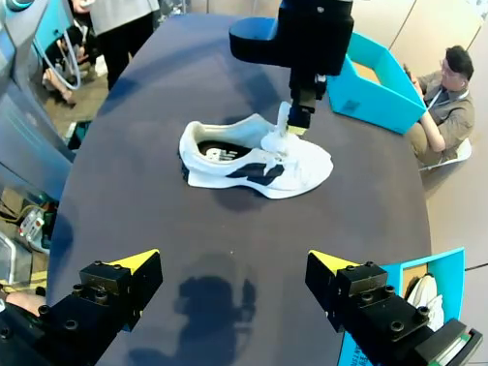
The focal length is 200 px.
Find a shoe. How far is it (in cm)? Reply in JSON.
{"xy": [254, 154], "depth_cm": 30.4}
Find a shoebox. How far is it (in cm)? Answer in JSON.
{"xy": [387, 102], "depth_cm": 40.8}
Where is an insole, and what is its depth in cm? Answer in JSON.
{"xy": [215, 150], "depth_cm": 36.7}
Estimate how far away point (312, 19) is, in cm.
11.6
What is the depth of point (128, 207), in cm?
35.6
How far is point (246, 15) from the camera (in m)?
1.571
